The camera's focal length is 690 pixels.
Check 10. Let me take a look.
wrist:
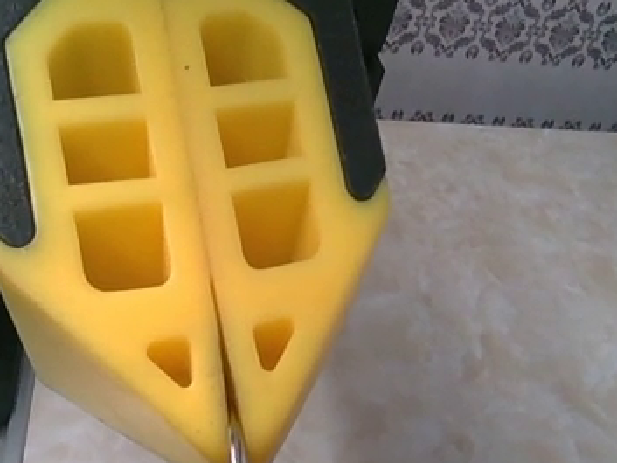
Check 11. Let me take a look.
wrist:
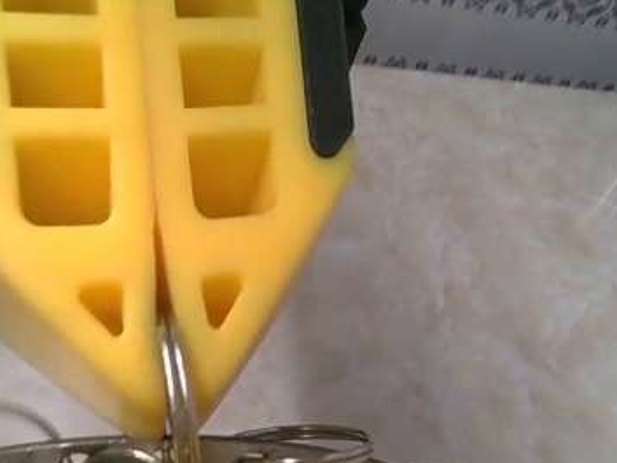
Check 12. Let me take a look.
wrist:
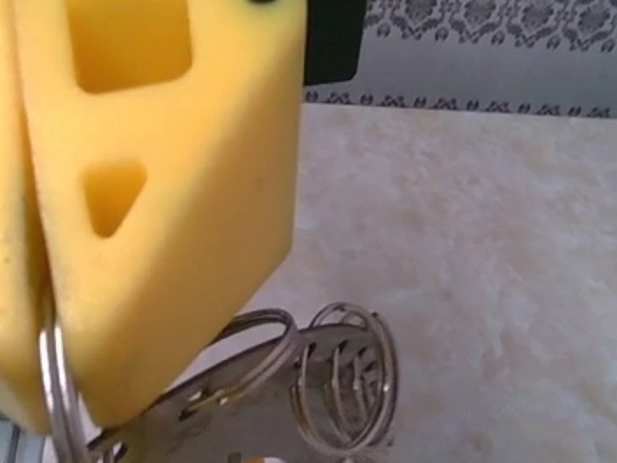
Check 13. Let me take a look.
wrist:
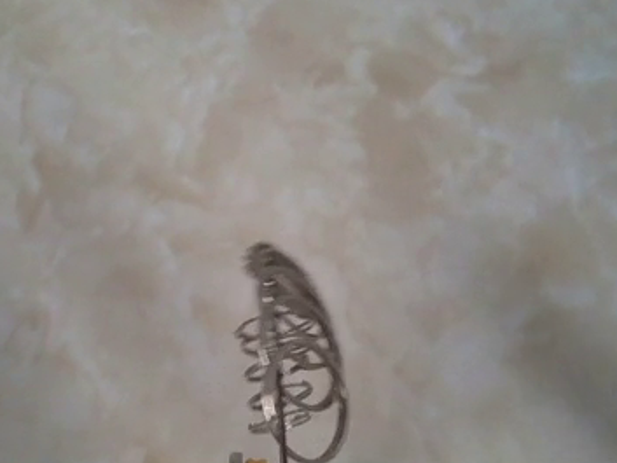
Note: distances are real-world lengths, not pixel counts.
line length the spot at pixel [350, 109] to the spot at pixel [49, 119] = 17 cm.
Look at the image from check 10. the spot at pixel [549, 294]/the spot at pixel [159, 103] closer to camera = The spot at pixel [159, 103].
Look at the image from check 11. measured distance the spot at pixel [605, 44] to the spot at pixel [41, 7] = 83 cm.
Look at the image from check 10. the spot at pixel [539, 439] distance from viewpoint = 44 cm.
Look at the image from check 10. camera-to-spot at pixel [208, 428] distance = 8 cm.
